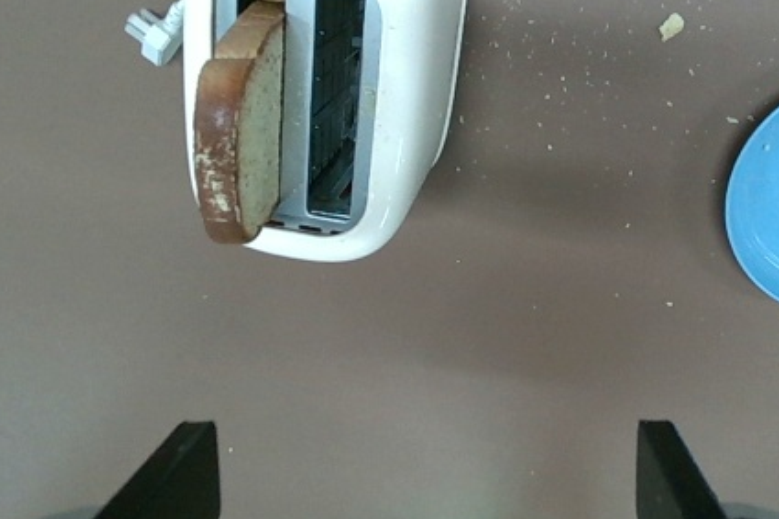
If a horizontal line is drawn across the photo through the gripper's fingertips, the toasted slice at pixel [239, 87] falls above it.
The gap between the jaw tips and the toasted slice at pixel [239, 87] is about 20 cm.
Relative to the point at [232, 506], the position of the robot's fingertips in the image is higher.
